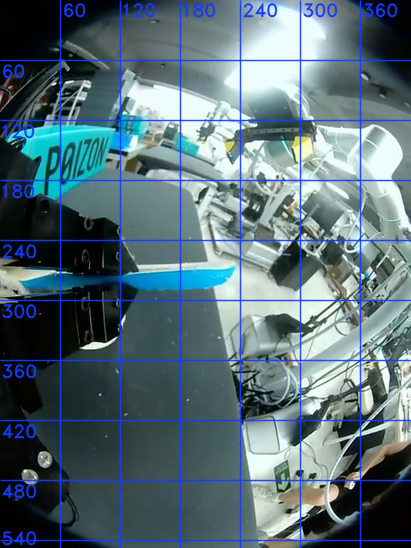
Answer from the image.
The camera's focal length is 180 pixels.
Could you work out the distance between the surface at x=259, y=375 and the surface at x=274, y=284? 134.1 cm.
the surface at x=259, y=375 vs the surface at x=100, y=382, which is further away The surface at x=259, y=375.
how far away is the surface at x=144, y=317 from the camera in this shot 21.1 cm.
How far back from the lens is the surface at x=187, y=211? 49.0 cm.
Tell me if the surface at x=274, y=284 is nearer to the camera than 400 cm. Yes.
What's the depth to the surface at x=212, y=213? 249.4 cm.
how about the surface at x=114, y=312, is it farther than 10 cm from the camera No.
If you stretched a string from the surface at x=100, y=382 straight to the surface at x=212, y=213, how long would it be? 259.8 cm.
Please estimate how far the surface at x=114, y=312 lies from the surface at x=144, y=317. 13.6 cm.
